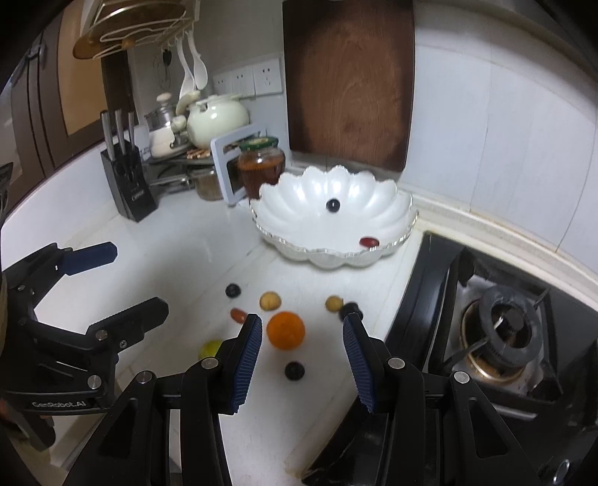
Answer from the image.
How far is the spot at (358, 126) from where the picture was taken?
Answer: 38.3 cm.
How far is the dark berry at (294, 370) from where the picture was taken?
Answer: 22.6 cm.
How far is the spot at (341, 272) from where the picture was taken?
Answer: 34.4 cm.
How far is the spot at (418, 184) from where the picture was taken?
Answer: 41.6 cm.
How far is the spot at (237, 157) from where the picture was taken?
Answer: 46.8 cm.
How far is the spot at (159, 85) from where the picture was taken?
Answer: 49.0 cm.
